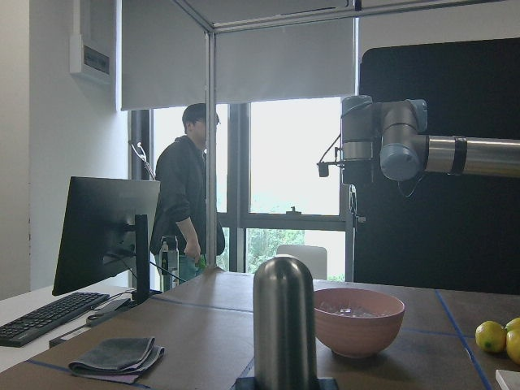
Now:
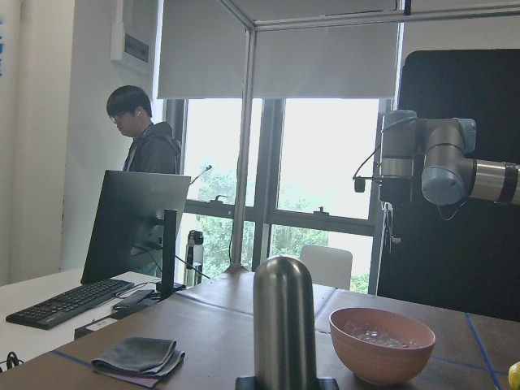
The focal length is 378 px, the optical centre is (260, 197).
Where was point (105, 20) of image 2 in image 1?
[60, 34]
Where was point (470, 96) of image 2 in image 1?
[425, 87]
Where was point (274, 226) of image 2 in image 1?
[248, 229]
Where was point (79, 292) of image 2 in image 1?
[51, 308]
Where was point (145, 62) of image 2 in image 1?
[106, 74]
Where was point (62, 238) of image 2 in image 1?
[30, 258]
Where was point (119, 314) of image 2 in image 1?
[95, 322]
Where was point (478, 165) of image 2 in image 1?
[430, 140]
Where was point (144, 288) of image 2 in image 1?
[119, 298]
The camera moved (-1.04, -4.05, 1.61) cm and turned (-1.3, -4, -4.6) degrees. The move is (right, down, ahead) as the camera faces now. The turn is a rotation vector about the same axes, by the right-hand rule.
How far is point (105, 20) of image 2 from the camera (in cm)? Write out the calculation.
Match in image 1: (60, 34)
Lens distortion: small
With the camera's turn undone = (60, 34) rotated by (1.3, 4, 4.6) degrees = (104, 15)
Shift in y = 15 - 20 = -5 px, too small to triangulate
Estimated depth ≈ 227.8 cm
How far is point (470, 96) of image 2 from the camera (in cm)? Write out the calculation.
Match in image 1: (425, 87)
Lens distortion: small
With the camera's turn undone = (425, 87) rotated by (1.3, 4, 4.6) degrees = (468, 89)
Shift in y = 89 - 96 = -7 px, too small to triangulate
Estimated depth ≈ 202.8 cm
